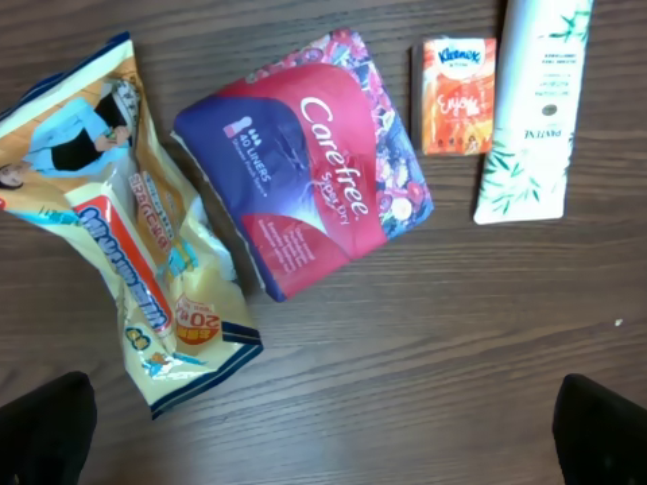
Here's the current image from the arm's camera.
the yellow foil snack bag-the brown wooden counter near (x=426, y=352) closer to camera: yellow foil snack bag
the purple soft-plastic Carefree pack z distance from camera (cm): 25.7
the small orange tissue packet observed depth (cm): 29.4
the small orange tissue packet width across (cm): 5.6
